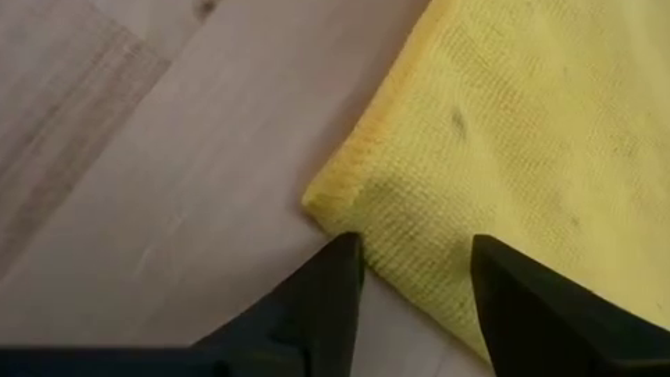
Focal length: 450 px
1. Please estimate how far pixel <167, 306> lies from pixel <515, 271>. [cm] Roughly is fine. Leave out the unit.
7
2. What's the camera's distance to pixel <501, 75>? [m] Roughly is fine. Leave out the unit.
0.12
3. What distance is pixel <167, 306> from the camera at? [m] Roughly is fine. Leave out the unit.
0.09
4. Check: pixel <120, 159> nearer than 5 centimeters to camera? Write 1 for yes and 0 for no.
0
